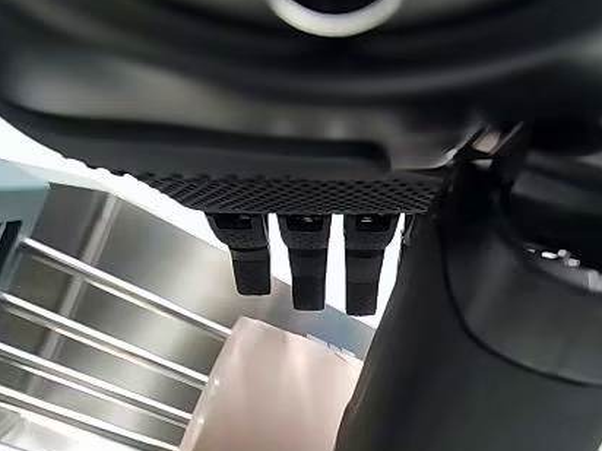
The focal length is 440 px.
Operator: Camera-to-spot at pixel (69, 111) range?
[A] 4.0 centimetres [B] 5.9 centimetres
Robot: B
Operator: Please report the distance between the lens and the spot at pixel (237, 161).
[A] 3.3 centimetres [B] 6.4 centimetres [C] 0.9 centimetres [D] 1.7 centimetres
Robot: B
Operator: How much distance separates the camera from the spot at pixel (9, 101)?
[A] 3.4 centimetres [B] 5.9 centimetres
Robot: B
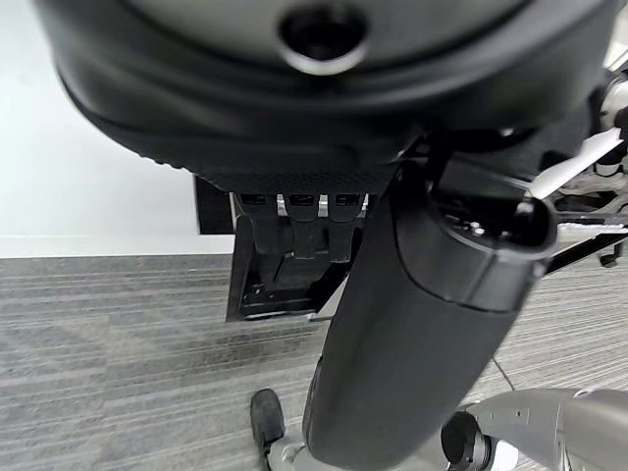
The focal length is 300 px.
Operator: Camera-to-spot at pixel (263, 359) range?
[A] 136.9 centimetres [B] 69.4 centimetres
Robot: B
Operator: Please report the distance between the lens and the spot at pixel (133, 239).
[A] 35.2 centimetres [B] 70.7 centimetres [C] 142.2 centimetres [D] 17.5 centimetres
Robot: B
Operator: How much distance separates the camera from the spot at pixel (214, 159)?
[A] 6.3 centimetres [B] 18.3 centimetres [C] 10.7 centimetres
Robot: A
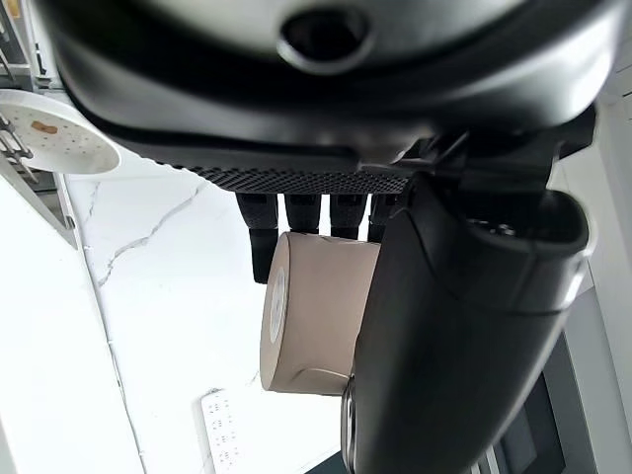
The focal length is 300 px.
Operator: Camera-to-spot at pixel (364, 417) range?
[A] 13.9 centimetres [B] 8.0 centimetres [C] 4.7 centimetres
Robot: B
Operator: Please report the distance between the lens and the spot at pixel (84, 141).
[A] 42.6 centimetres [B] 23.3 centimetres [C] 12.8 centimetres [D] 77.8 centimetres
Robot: A
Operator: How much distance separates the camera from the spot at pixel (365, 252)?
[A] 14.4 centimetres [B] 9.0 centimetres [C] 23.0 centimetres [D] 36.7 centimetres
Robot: A
